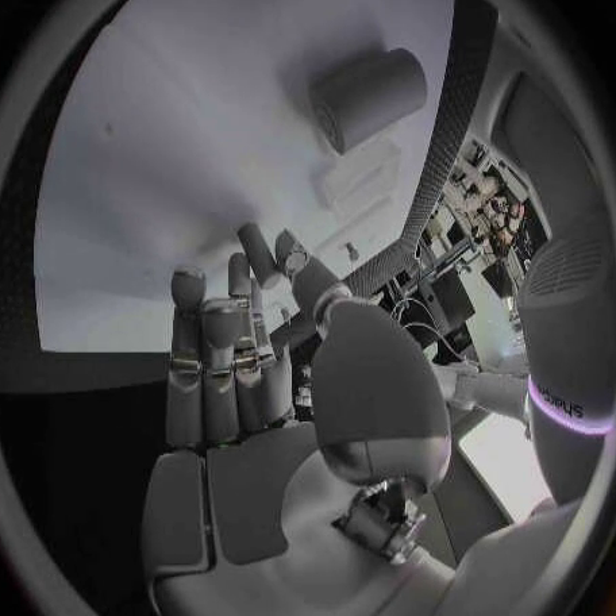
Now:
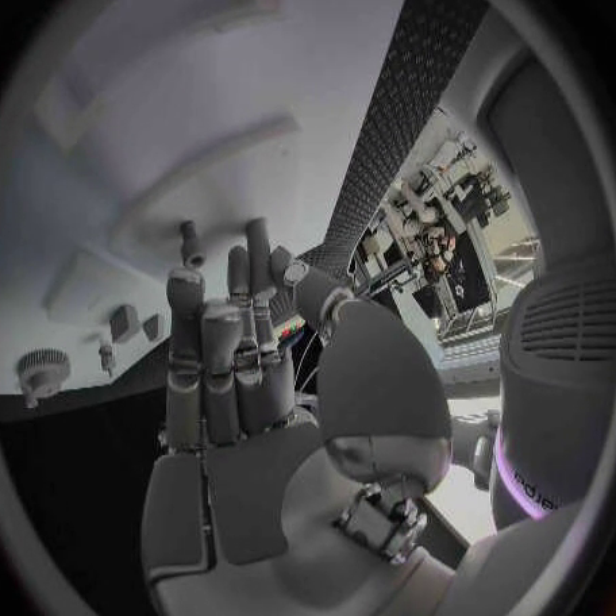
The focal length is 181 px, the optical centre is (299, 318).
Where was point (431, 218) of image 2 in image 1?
[491, 188]
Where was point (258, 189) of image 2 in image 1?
[374, 223]
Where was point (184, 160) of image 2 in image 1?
[354, 218]
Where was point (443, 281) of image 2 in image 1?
[512, 255]
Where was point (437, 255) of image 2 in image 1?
[502, 228]
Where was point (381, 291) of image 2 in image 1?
[446, 271]
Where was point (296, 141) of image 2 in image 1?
[390, 201]
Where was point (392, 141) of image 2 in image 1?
[434, 178]
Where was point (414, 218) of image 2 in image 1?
[474, 191]
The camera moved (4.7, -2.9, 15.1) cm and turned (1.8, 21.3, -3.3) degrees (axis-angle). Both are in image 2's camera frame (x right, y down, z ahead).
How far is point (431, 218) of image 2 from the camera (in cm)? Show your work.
Same point in image 1: (491, 188)
Lens distortion: too large to triangulate
Estimated depth ≈ 169.8 cm
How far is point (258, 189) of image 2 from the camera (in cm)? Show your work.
Same point in image 1: (374, 223)
Lens distortion: too large to triangulate
Estimated depth ≈ 10.4 cm
